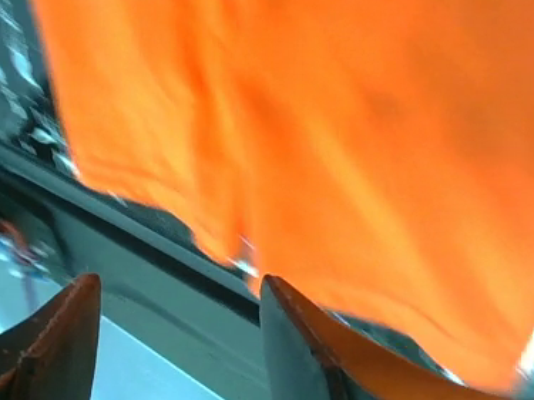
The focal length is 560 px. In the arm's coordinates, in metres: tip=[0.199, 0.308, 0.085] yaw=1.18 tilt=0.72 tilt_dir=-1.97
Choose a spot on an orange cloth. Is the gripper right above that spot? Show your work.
Orange cloth: at (365, 73)
Where the gripper would land: (314, 157)
Offset right in the picture ≈ 0.009 m
Offset up in the picture ≈ 0.036 m
Picture right, in the arm's axes = (cos(yaw), sin(yaw)) = (cos(1.18), sin(1.18)) = (0.381, 0.925)
Picture up, in the arm's axes = (-sin(yaw), cos(yaw)) = (-0.925, 0.381)
Move = offset right × picture right + offset up × picture up = 0.009 × (0.381, 0.925) + 0.036 × (-0.925, 0.381) = (-0.030, 0.022) m
New position = tip + move = (0.199, 0.308) + (-0.030, 0.022) = (0.169, 0.330) m
Distance to move = √((-0.030)² + 0.022²) = 0.037 m
Lined up (within 0.02 m)? 0.037 ≥ 0.02, so no
